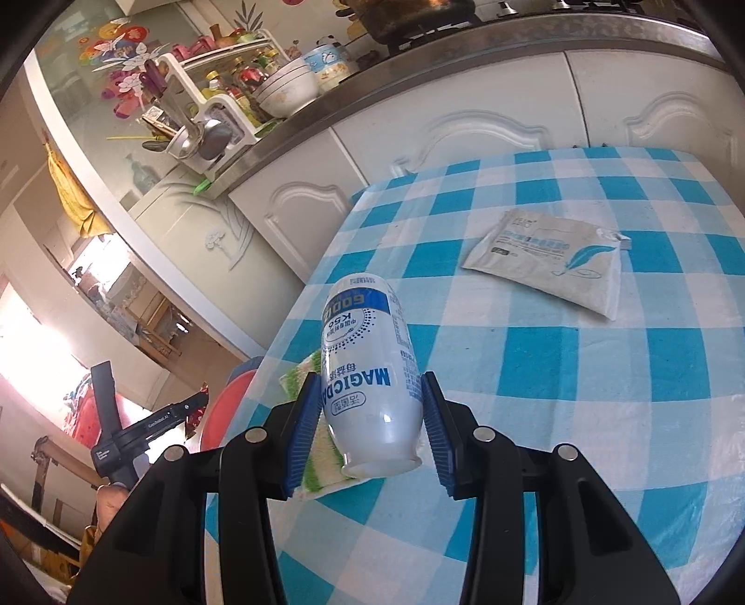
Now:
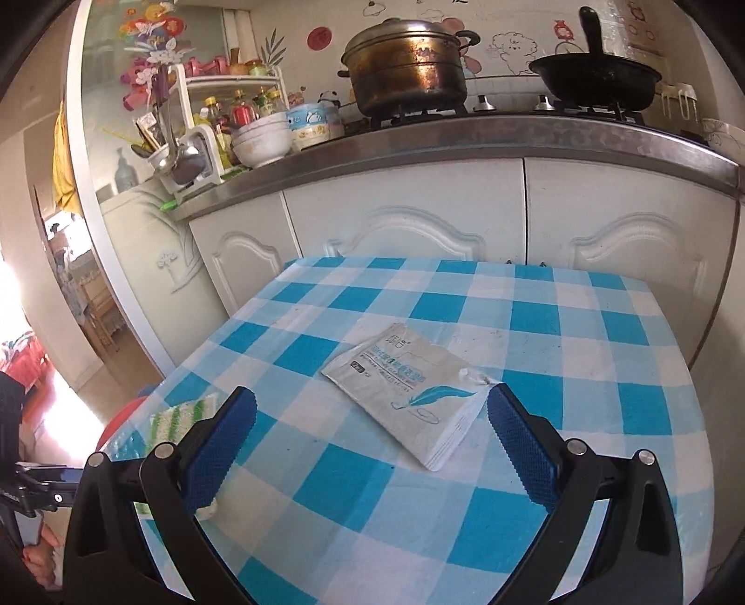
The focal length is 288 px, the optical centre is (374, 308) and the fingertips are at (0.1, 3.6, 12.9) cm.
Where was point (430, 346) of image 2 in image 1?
[555, 219]
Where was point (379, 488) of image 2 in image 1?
[574, 352]
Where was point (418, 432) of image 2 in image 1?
[589, 289]
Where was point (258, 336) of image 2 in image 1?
[368, 261]
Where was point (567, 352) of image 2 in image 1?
[659, 212]
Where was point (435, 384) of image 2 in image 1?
[581, 247]
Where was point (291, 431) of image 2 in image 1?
[461, 330]
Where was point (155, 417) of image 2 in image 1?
[288, 376]
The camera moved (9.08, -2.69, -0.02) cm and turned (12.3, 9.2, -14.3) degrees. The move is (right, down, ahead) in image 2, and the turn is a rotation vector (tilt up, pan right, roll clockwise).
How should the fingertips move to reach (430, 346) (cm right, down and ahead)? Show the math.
In image 1: (555, 219)
Lens distortion: too large to triangulate
Estimated depth ≈ 25.4 cm
Right of the camera = (x - centre x) * depth / focal length = (430 - 374) * 25.4 / 288 = 4.9 cm
Down from the camera = (y - centre y) * depth / focal length = (346 - 308) * 25.4 / 288 = 3.4 cm
From the fingertips = (right, down, depth) - fingertips = (4.9, 3.4, 25.4) - (0.1, 3.6, 12.9) = (4.8, -0.2, 12.5) cm
If I closed now, would that point be between the fingertips? no
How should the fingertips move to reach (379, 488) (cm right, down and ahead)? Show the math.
In image 1: (574, 352)
Lens distortion: too large to triangulate
Estimated depth ≈ 16.6 cm
Right of the camera ≈ 0.3 cm
Down from the camera ≈ 12.2 cm
From the fingertips = (right, down, depth) - fingertips = (0.3, 12.2, 16.6) - (0.1, 3.6, 12.9) = (0.2, 8.6, 3.7) cm
If I closed now, would that point be between the fingertips? no
